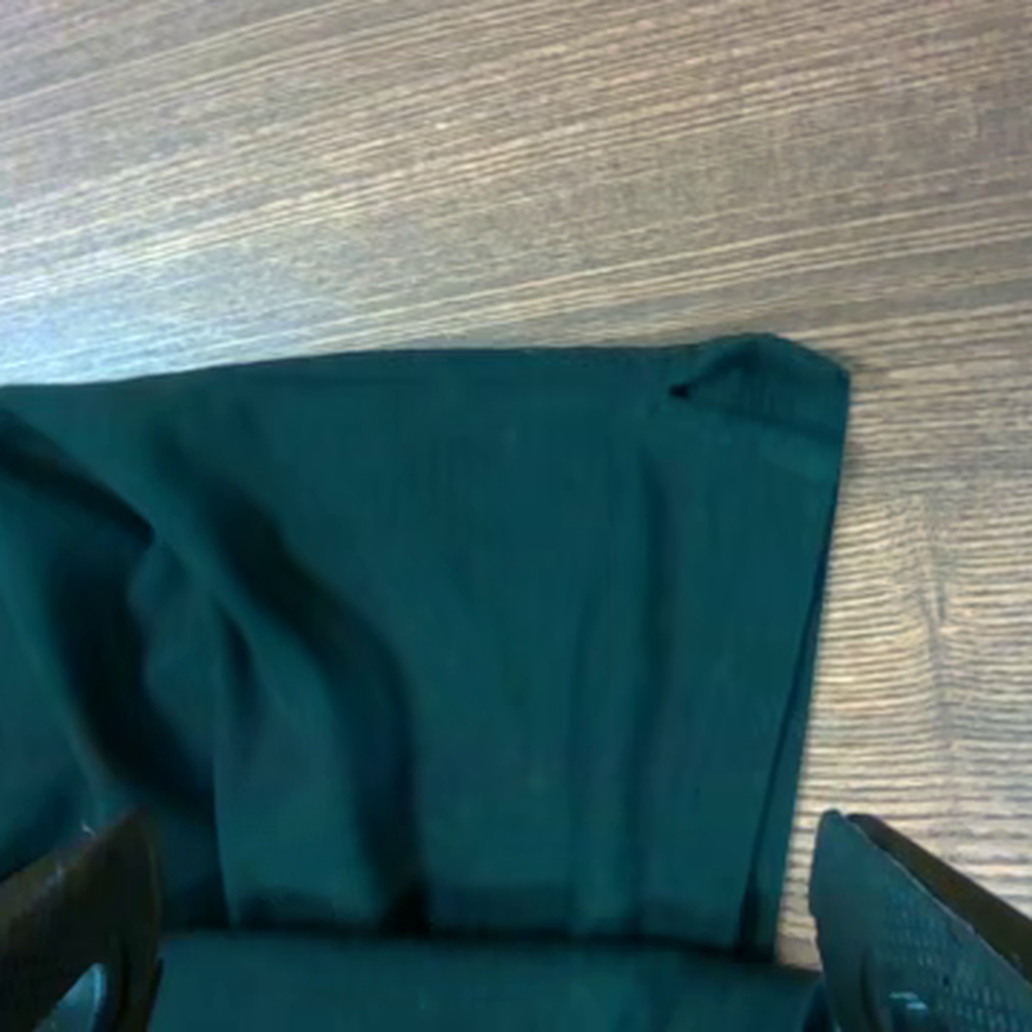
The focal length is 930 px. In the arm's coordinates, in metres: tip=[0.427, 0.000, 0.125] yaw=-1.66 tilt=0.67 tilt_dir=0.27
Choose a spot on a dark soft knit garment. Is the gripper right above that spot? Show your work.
Dark soft knit garment: pixel (365, 606)
Where the gripper would land: (660, 765)
Gap right in the image ~ -0.079 m
Gap up in the image ~ 0.040 m
Image right, in the arm's axes = (cos(yaw), sin(yaw)) = (cos(-1.66), sin(-1.66)) = (-0.089, -0.996)
Image up, in the arm's axes = (-sin(yaw), cos(yaw)) = (0.996, -0.089)
Move = gap right * image right + gap up * image up = -0.079 * (-0.089, -0.996) + 0.040 * (0.996, -0.089) = (0.047, 0.075) m
New position = tip + move = (0.427, 0.000) + (0.047, 0.075) = (0.474, 0.075) m
Distance to move = sqrt(0.047**2 + 0.075**2) = 0.089 m
Lined up (within 0.02 m)? 0.089 >= 0.02, so no
